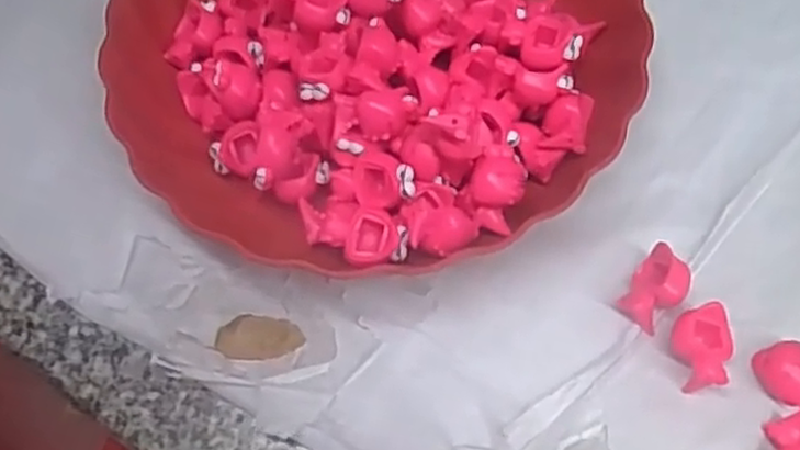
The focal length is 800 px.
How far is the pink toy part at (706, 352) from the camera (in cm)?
33.2
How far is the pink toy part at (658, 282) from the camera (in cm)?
34.1
